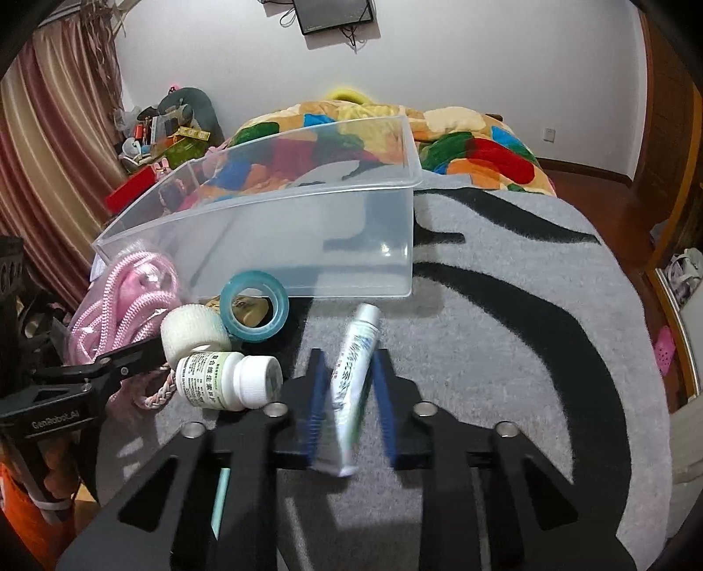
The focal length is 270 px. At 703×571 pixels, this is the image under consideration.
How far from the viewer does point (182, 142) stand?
1258 mm

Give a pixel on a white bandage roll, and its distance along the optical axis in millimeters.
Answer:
(193, 336), 115 millimeters

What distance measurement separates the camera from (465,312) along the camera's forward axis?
13.4 cm

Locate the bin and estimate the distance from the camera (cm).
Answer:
[308,228], 12.5 cm

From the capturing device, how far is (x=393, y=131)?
210 mm

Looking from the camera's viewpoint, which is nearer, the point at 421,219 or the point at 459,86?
the point at 421,219

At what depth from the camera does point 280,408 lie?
7.9 centimetres

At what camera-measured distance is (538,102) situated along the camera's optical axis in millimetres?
1015

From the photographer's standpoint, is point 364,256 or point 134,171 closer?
point 364,256

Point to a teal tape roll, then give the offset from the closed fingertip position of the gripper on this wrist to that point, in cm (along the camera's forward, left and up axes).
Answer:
(255, 312), offset (2.3, 5.3, 2.5)

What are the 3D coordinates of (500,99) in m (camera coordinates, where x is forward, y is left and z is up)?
(1.099, -0.913, 1.132)

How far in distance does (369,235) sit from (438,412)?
0.268 ft

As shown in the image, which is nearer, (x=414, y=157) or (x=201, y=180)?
(x=414, y=157)

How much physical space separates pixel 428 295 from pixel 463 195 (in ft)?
0.423

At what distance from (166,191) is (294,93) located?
1.528 metres

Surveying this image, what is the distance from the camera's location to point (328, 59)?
1.105 meters

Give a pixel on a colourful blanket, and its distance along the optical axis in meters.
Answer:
[462,136], 0.527 meters

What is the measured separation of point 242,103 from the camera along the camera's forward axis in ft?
4.417

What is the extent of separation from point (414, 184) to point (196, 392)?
5.09 inches

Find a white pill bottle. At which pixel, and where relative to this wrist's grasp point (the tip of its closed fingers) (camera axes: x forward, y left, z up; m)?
(229, 380), offset (-0.025, 0.050, -0.001)

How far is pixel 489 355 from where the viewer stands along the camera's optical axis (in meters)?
0.115

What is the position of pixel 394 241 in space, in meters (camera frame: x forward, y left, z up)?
(0.124, -0.023, 0.024)

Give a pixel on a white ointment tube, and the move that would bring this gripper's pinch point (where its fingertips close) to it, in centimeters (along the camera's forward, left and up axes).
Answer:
[354, 377], offset (-1.7, -0.3, 0.0)
